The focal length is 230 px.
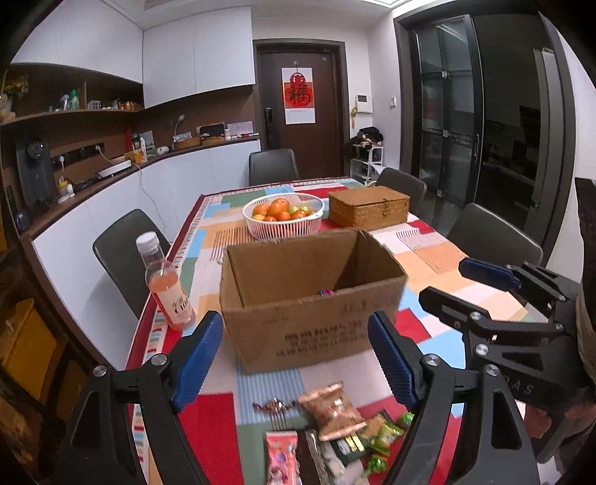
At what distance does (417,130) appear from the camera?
160.5cm

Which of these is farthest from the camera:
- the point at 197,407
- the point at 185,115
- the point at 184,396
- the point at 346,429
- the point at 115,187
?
the point at 185,115

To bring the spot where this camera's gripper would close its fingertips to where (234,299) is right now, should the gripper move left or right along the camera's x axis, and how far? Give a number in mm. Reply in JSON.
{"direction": "left", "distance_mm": 94}

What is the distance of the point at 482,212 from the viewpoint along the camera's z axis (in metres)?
0.58

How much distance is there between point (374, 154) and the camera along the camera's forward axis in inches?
82.35

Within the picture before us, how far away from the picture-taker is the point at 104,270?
2.688 feet

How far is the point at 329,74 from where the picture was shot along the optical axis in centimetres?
196.1

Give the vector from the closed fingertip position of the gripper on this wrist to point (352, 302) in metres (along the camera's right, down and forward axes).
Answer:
(0.067, 0.022, 0.130)

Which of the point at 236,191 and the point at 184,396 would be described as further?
the point at 236,191

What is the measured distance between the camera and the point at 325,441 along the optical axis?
22.2 cm

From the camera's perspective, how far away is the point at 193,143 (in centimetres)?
177.6

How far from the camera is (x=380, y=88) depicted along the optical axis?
1.79m

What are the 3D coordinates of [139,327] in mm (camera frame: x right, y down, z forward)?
(-341, 159, 396)

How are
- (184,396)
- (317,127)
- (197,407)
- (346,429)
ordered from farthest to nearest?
(317,127) → (197,407) → (346,429) → (184,396)

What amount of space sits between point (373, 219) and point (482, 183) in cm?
121.8

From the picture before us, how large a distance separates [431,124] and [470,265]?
1.95m

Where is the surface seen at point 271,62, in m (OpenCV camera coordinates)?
(-0.257, -2.021, 1.796)

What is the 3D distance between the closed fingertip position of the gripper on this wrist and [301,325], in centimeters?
14.4

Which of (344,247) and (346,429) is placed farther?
(344,247)

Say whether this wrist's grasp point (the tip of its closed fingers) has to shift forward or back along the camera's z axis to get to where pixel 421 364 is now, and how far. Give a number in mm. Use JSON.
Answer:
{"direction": "back", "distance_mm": 59}

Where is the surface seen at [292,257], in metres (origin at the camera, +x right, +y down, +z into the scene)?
(-0.006, 0.006, 0.384)

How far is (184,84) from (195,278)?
72.76 inches

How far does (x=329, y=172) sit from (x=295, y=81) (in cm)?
114.9

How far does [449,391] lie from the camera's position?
0.06m

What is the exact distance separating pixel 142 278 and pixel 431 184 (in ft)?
6.95

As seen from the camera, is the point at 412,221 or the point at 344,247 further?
the point at 412,221

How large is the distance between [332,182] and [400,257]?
2.448ft
